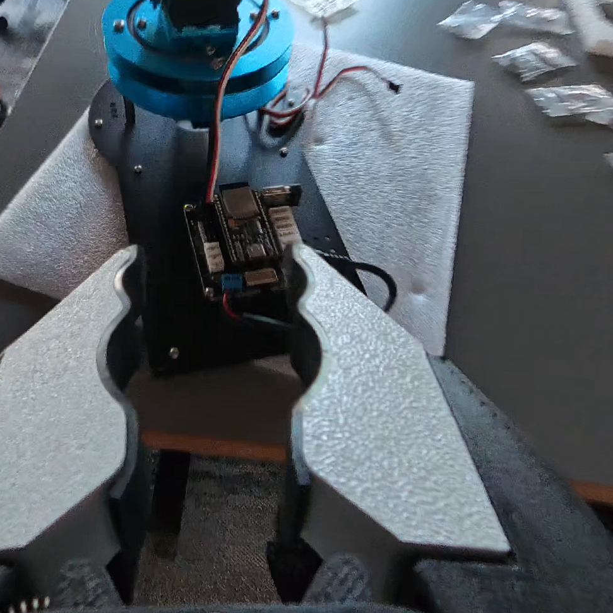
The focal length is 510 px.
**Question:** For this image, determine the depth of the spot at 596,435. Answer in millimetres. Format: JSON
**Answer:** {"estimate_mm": 300}

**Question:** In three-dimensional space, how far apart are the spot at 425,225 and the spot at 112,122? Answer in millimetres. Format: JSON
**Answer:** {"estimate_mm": 231}

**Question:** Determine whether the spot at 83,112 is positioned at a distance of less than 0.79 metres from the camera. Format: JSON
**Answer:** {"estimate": true}

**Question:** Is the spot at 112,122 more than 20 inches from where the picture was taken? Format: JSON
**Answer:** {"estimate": false}

